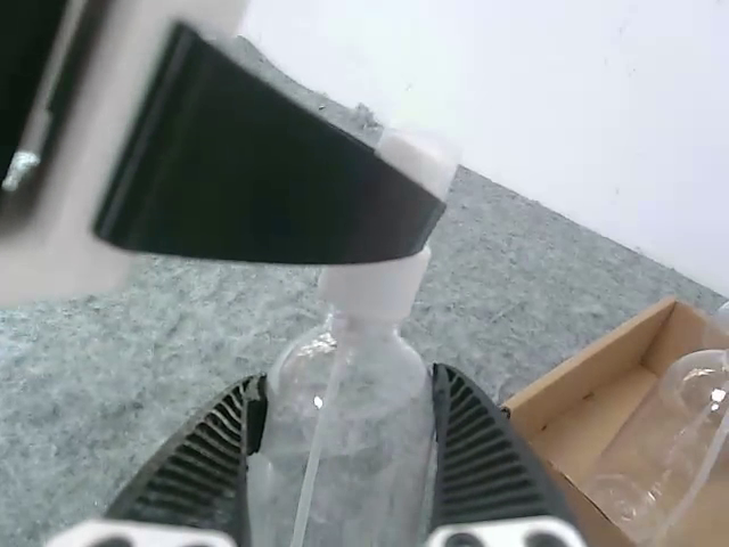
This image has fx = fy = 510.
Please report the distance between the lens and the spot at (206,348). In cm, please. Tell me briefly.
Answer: 27.5 cm or so.
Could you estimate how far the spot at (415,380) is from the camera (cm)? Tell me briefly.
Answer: About 12.3 cm from the camera.
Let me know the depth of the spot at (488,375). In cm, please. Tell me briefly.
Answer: I'd estimate 29.4 cm.
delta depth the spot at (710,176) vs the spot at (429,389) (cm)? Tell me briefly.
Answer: Around 26.2 cm, I think.
